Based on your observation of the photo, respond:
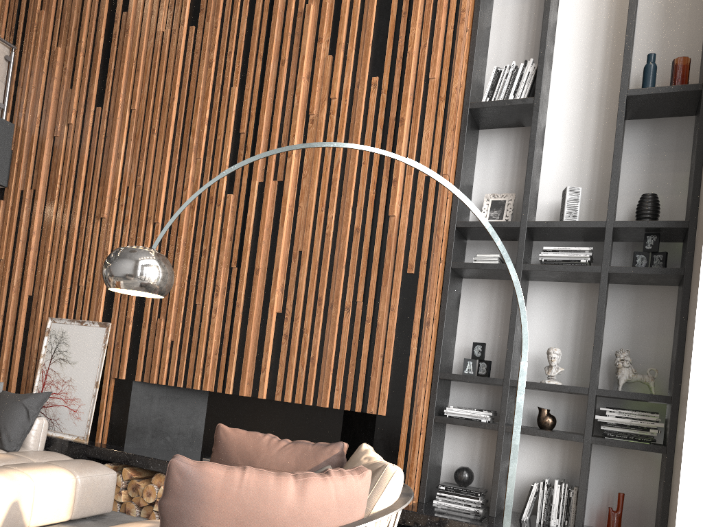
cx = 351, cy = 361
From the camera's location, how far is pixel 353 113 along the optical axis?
4240 millimetres

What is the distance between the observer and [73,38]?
546 centimetres

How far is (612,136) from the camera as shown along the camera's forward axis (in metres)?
4.00

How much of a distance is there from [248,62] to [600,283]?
3.13m

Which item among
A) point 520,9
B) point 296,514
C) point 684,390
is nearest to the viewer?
point 296,514

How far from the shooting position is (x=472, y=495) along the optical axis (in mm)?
3924

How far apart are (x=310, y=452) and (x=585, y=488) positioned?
1703 millimetres

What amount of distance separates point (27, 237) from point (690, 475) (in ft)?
18.3

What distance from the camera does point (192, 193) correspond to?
4768 millimetres

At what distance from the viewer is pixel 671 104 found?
12.2 ft

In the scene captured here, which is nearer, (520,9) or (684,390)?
(684,390)

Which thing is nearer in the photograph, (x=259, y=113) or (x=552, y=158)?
(x=552, y=158)

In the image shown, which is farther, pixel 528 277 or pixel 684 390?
pixel 528 277

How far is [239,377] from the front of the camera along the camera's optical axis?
446 centimetres

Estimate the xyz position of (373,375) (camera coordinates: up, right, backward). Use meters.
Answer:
(-0.09, 0.15, -4.01)

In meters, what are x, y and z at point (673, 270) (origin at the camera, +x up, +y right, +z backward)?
(0.53, 1.87, -3.49)

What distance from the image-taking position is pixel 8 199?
221 inches

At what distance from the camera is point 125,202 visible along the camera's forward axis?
5064 millimetres

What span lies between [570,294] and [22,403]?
13.7ft

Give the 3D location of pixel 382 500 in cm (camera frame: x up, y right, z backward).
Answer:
(-54, 12, -233)

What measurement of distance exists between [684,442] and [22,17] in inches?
263

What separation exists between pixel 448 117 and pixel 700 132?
149cm

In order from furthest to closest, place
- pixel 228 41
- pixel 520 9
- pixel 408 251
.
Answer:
pixel 228 41 > pixel 520 9 > pixel 408 251
